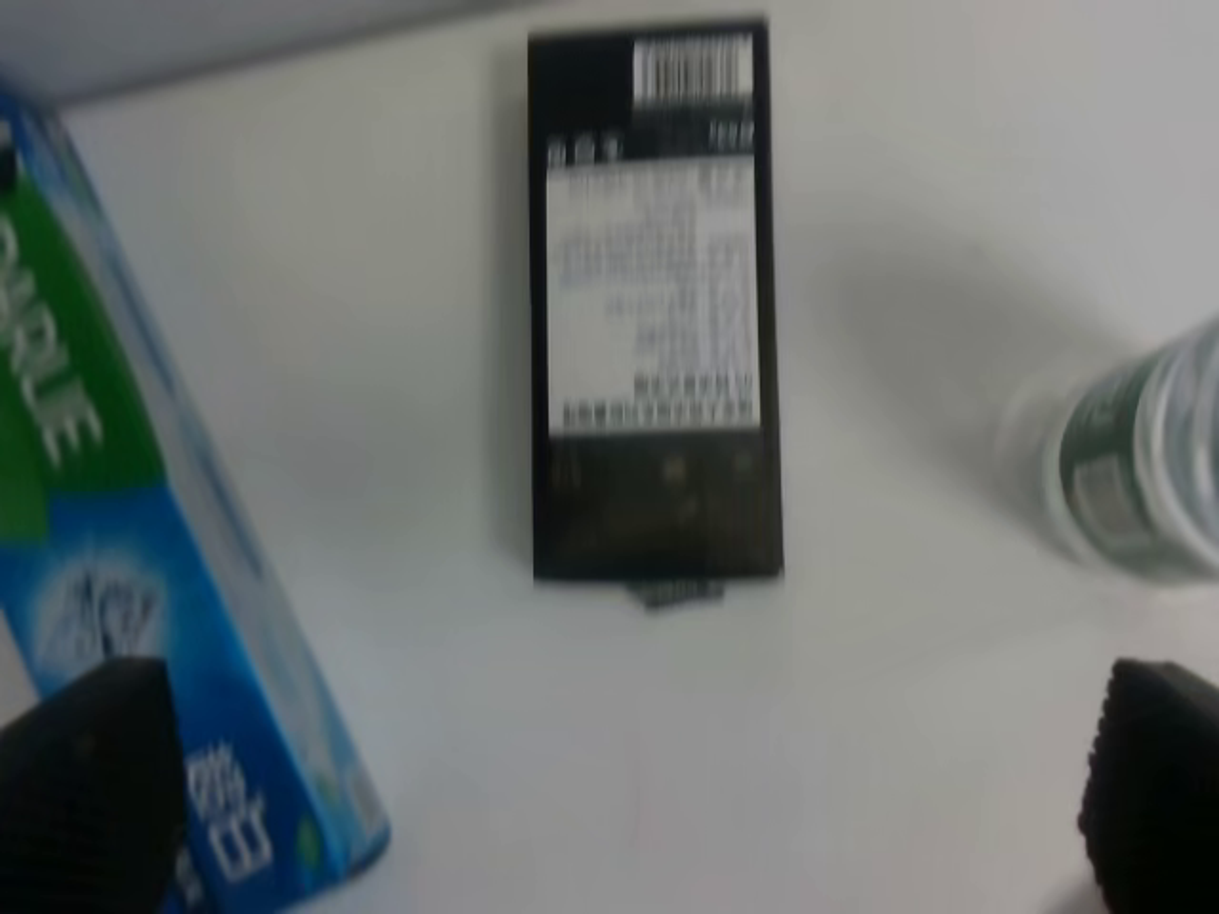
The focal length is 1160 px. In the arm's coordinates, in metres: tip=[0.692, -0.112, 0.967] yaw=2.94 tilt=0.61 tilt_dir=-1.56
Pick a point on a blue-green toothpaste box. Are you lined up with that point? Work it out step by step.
Blue-green toothpaste box: pixel (128, 547)
Going straight down, the gripper lands at: (704, 709)
Error right in the picture ≈ -0.147 m
Error up in the picture ≈ 0.042 m
Picture right, in the arm's axes = (cos(yaw), sin(yaw)) = (cos(2.94), sin(2.94)) = (-0.980, 0.200)
Picture up, in the arm's axes = (-sin(yaw), cos(yaw)) = (-0.200, -0.980)
Move = error right × picture right + error up × picture up = -0.147 × (-0.980, 0.200) + 0.042 × (-0.200, -0.980) = (0.136, -0.071) m
New position = tip + move = (0.692, -0.112) + (0.136, -0.071) = (0.828, -0.183) m
Length of the move = √(0.136² + (-0.071)²) = 0.153 m
Lined up (within 0.02 m)? 0.153 ≥ 0.02, so no
